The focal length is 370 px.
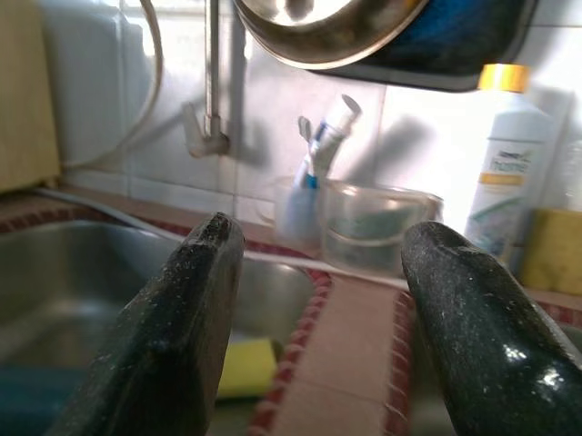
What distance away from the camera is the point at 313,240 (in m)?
0.46

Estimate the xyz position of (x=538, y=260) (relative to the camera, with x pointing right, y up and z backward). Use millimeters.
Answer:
(288, -56, -423)

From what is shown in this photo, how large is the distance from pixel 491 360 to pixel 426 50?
40.3 cm

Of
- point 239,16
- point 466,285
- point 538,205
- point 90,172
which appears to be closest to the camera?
point 466,285

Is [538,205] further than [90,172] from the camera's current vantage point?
No

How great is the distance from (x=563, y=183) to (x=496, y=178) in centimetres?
13.3

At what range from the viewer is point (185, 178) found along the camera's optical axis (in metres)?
0.57

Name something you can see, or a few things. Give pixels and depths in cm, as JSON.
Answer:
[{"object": "tap", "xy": [211, 90], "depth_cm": 48.9}, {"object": "toothbrush holder", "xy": [301, 213], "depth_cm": 45.4}]

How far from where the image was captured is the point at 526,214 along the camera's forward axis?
440mm

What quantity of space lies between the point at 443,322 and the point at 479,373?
0.01m

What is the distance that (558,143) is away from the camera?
42.1 cm

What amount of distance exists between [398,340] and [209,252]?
0.28 meters

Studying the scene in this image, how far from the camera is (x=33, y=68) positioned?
536 mm

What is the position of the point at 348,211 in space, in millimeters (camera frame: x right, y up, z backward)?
(59, 1, -383)

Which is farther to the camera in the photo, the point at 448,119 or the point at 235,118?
the point at 235,118

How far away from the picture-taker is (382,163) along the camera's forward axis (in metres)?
0.48

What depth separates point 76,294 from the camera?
52.4 centimetres

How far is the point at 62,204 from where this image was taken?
53.9 centimetres
